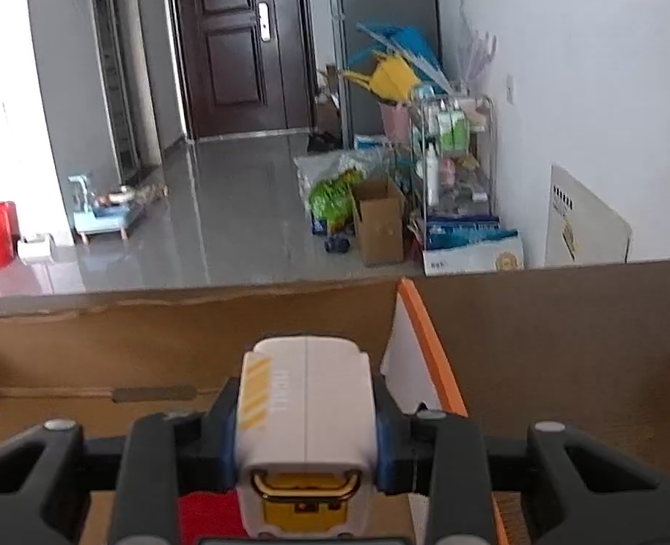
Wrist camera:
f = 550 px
- ok so point [493, 322] and point [380, 293], which one is further away from the camera in this shot
= point [493, 322]
- Judge whether point [143, 132] lies more than 20 feet away from the camera.
= no
- How far away from the viewer does point [246, 177] sit in feet?
= 11.6
